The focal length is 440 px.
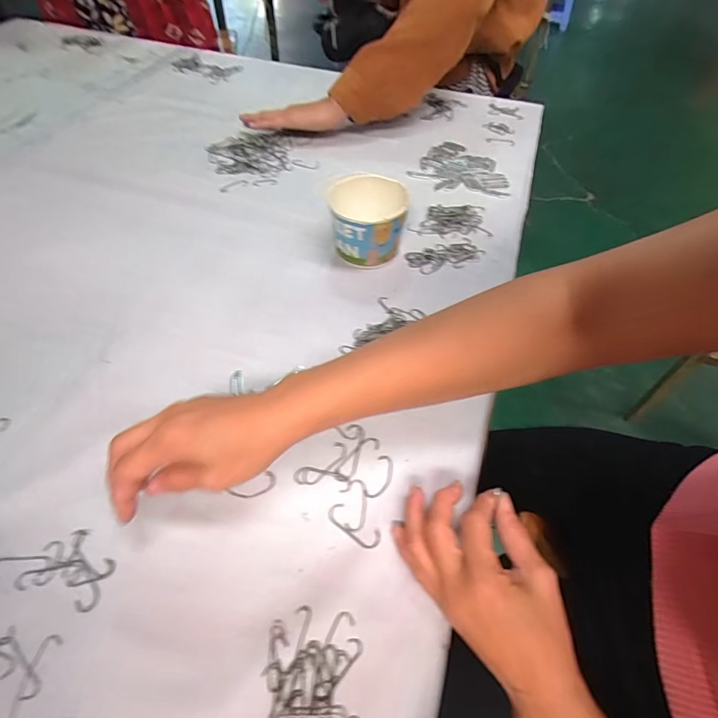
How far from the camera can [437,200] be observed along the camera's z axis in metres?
0.619

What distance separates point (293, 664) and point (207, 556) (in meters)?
0.097

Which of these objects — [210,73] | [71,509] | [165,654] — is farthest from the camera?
[210,73]

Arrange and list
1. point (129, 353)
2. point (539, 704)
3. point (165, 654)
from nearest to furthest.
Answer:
point (539, 704), point (165, 654), point (129, 353)

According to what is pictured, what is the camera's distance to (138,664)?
284 mm

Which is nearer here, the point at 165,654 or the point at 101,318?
the point at 165,654

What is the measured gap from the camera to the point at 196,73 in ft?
2.854

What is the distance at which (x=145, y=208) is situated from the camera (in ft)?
1.909

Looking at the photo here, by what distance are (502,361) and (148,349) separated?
0.350 metres

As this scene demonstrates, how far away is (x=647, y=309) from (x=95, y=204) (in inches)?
25.70

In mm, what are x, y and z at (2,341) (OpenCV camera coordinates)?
(-366, -18, 446)

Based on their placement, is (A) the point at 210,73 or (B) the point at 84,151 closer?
(B) the point at 84,151

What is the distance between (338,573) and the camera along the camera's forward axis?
0.321m

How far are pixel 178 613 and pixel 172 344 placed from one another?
0.829 feet

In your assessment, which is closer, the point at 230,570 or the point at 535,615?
the point at 535,615

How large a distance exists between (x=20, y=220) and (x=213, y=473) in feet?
1.703

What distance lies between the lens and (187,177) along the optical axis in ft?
2.075

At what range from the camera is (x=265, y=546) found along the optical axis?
0.333 metres

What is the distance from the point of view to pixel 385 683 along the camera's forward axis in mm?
281

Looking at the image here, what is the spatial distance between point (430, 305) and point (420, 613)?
304mm

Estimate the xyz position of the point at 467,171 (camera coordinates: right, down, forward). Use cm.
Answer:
(16.4, -28.5, 65.9)

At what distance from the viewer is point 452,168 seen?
664mm

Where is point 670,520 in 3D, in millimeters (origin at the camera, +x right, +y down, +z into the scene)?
(230, 119, 321)
